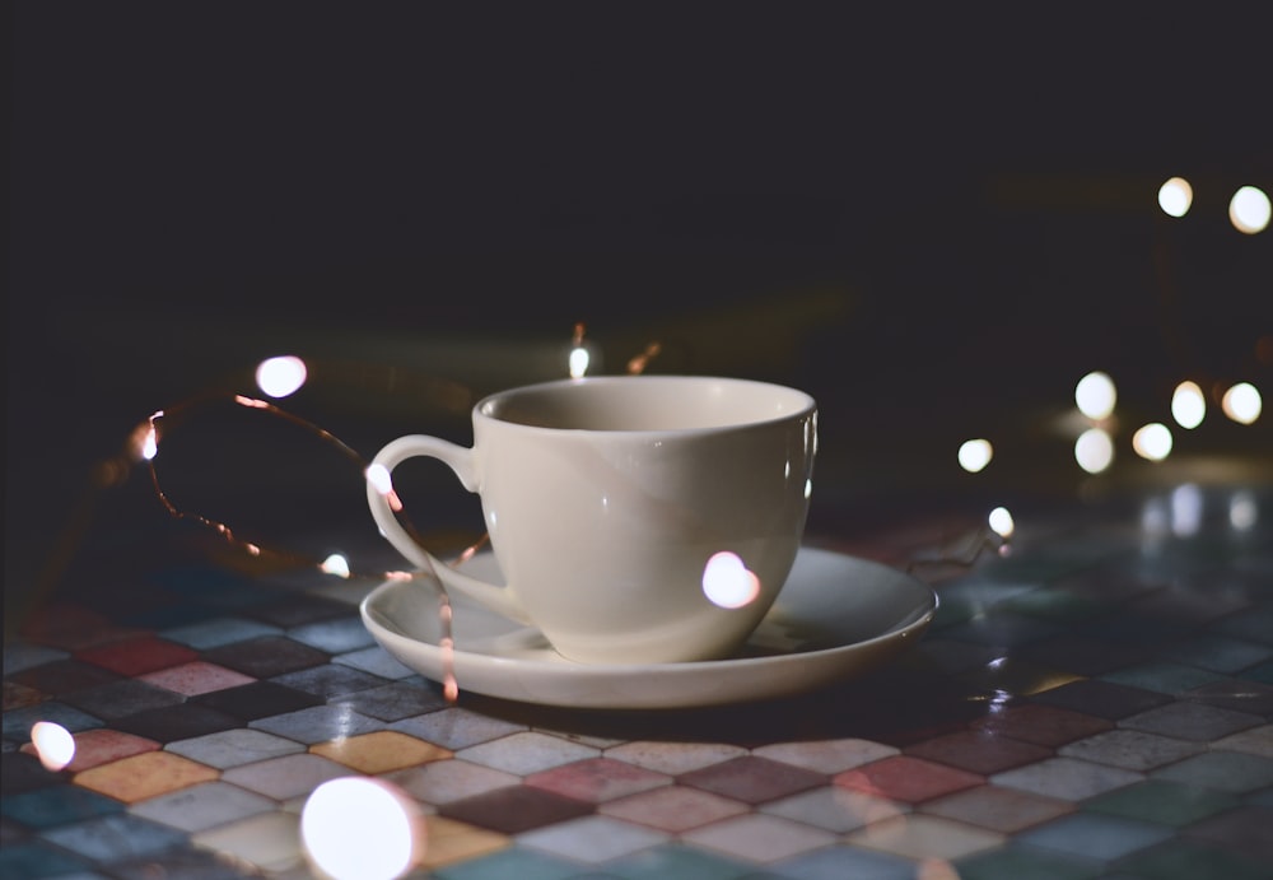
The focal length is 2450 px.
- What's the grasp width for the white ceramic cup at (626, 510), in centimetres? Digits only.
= 7.3
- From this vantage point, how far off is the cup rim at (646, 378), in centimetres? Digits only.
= 68.0
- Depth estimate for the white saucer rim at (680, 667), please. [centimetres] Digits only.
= 58.9
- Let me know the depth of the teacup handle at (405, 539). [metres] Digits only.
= 0.650
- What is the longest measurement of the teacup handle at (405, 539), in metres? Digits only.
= 0.059
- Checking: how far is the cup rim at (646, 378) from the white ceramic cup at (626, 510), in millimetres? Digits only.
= 80
